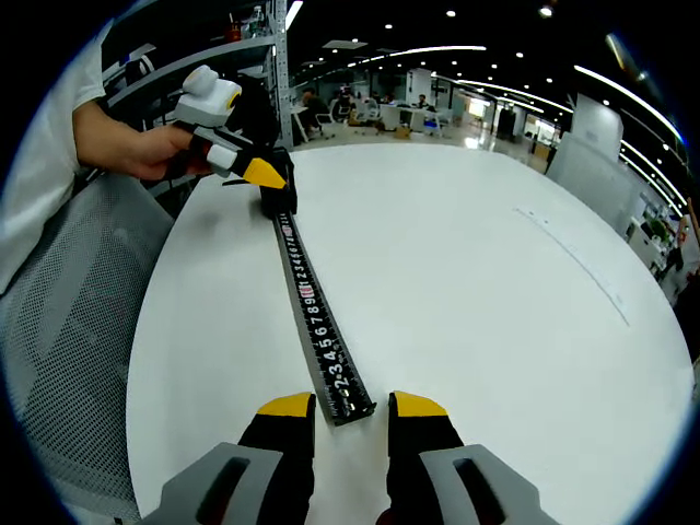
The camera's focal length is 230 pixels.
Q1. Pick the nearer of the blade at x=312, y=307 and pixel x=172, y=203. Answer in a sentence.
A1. The blade at x=312, y=307 is closer.

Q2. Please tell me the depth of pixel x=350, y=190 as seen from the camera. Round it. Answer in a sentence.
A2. It's roughly 36 cm from the lens.

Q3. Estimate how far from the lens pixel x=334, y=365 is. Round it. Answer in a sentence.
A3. I'd say 14 cm.

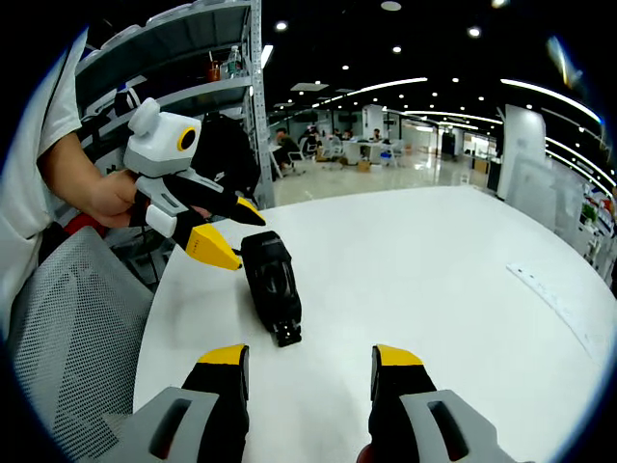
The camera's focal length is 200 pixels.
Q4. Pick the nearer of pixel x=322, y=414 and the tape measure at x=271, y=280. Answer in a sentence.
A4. Pixel x=322, y=414 is closer.

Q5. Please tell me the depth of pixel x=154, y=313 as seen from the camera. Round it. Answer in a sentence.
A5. It's roughly 23 cm from the lens.

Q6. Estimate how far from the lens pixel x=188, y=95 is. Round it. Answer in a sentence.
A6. I'd say 60 cm.

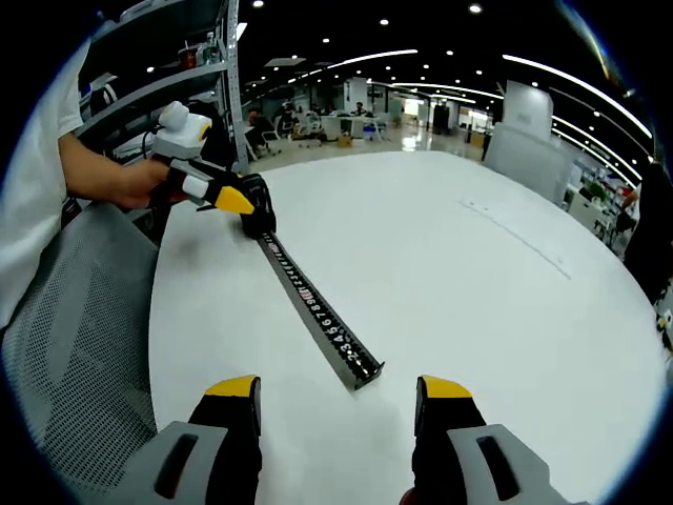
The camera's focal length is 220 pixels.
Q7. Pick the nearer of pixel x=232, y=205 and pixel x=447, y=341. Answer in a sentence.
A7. Pixel x=447, y=341 is closer.

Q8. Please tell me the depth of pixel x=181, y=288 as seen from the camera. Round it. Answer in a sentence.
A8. It's roughly 24 cm from the lens.

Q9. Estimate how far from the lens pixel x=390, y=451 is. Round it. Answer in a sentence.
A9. I'd say 11 cm.

